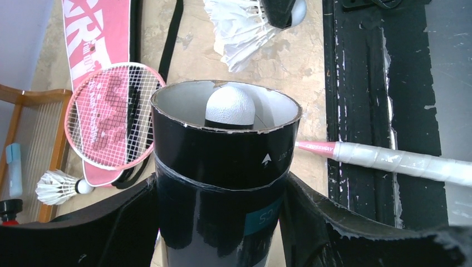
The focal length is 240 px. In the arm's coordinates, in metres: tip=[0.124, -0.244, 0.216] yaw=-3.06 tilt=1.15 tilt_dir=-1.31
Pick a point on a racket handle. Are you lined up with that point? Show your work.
Racket handle: at (418, 165)
Where the gripper would land if lowered straight down: (227, 176)
Offset right in the picture ≈ 0.150 m
Offset up in the picture ≈ 0.024 m
Picture right, in the arm's axes = (cos(yaw), sin(yaw)) = (cos(-3.06), sin(-3.06)) = (-0.997, -0.082)
Picture up, in the arm's axes = (-sin(yaw), cos(yaw)) = (0.082, -0.997)
Move = offset right * picture right + offset up * picture up = 0.150 * (-0.997, -0.082) + 0.024 * (0.082, -0.997) = (-0.148, -0.036) m
Goal = tip + move = (0.124, -0.244) + (-0.148, -0.036) = (-0.024, -0.280) m
Distance to move = sqrt((-0.148)^2 + (-0.036)^2) = 0.152 m
Lined up (within 0.02 m)? 0.152 >= 0.02, so no
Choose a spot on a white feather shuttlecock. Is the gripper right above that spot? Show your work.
White feather shuttlecock: at (59, 186)
Where the gripper would land if lowered straight down: (227, 176)
Offset right in the picture ≈ -0.398 m
Offset up in the picture ≈ 0.013 m, after correcting for the viewing angle (in raw pixels, the point is below the landing spot)
Picture right, in the arm's axes = (cos(yaw), sin(yaw)) = (cos(-3.06), sin(-3.06)) = (-0.997, -0.082)
Picture up, in the arm's axes = (-sin(yaw), cos(yaw)) = (0.082, -0.997)
Move = offset right * picture right + offset up * picture up = -0.398 * (-0.997, -0.082) + 0.013 * (0.082, -0.997) = (0.398, 0.020) m
Goal = tip + move = (0.124, -0.244) + (0.398, 0.020) = (0.522, -0.224) m
Distance to move = sqrt(0.398^2 + 0.020^2) = 0.399 m
Lined up (within 0.02 m)? 0.399 >= 0.02, so no
